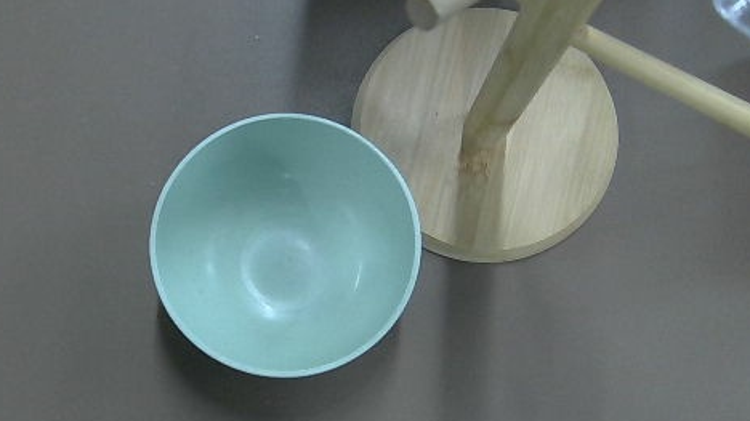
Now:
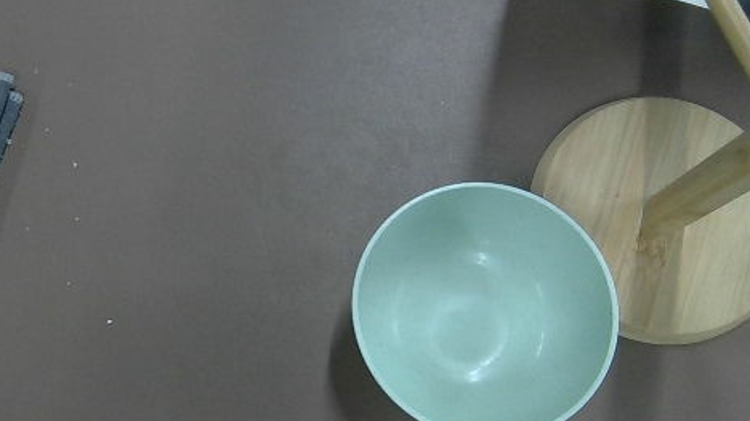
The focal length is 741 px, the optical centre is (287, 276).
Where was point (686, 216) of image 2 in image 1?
[493, 127]
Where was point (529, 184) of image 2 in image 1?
[350, 112]
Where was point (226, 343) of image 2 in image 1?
[52, 306]
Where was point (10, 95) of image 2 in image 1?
out of view
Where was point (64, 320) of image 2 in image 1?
out of view
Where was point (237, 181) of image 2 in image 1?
[52, 140]
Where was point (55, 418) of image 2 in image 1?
out of view
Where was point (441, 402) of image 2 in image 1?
[260, 342]
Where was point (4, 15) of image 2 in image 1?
out of view
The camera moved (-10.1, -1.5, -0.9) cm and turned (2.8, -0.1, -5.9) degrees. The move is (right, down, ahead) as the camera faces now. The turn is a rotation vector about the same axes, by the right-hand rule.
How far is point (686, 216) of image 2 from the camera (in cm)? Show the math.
In image 1: (493, 127)
Lens distortion: small
With the camera's turn undone = (493, 127) rotated by (-2.8, 0.1, 5.9) degrees = (505, 186)
Disparity in x = 505 - 686 = -181 px
Pixels from centre = 505 - 287 = 218 px
Depth = (focal length * move right - pixels from centre * move ahead) / disparity = (741 * (-10.1) - 218 * (-0.9)) / (-181) = (-7484.1 - (-196.2)) / (-181) = -7287.9 / (-181) = 40.3 cm
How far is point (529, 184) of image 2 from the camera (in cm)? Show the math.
In image 1: (350, 112)
Lens distortion: small
With the camera's turn undone = (350, 112) rotated by (-2.8, 0.1, 5.9) degrees = (365, 157)
Disparity in x = 365 - 529 = -164 px
Pixels from centre = 365 - 287 = 78 px
Depth = (focal length * move right - pixels from centre * move ahead) / disparity = (741 * (-10.1) - 78 * (-0.9)) / (-164) = (-7484.1 - (-70.2)) / (-164) = -7413.9 / (-164) = 45.2 cm
